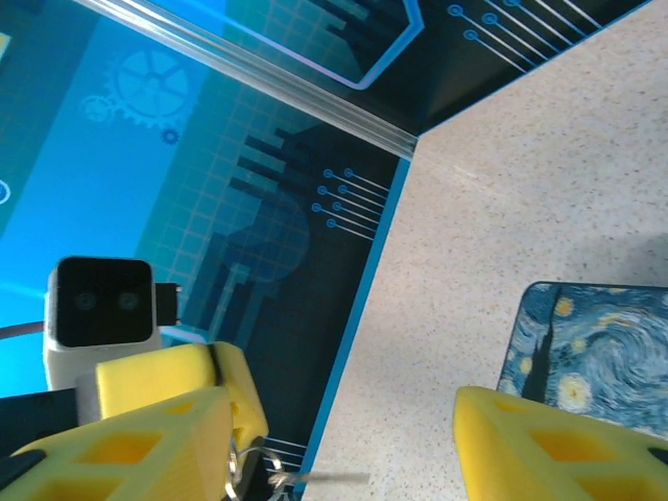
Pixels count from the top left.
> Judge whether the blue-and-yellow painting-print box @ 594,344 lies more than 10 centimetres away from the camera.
yes
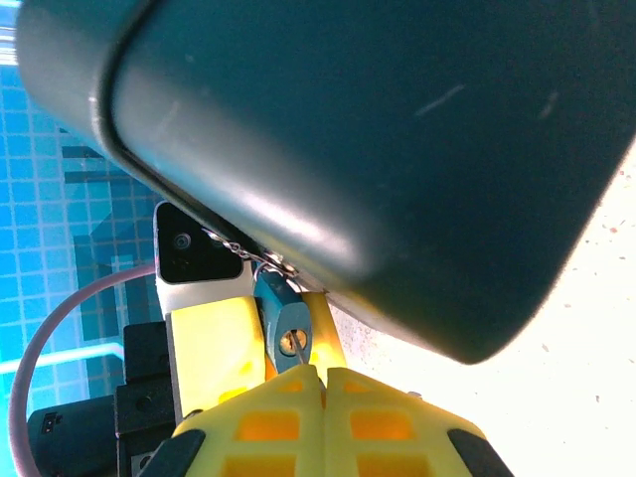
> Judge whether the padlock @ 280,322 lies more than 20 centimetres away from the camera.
no
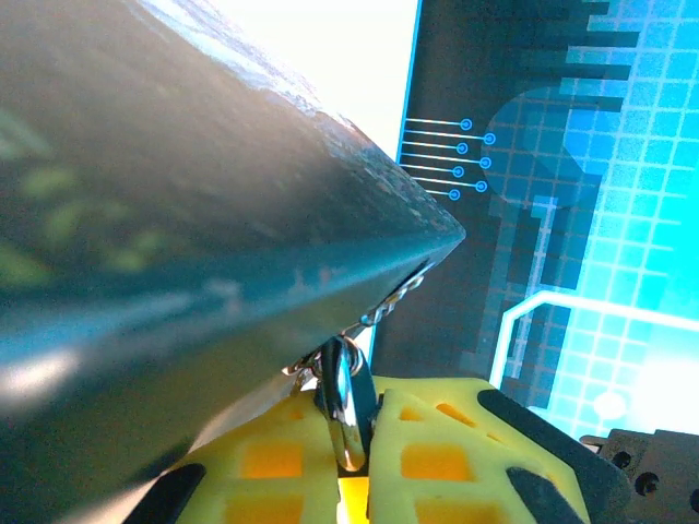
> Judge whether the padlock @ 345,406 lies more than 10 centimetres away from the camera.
no
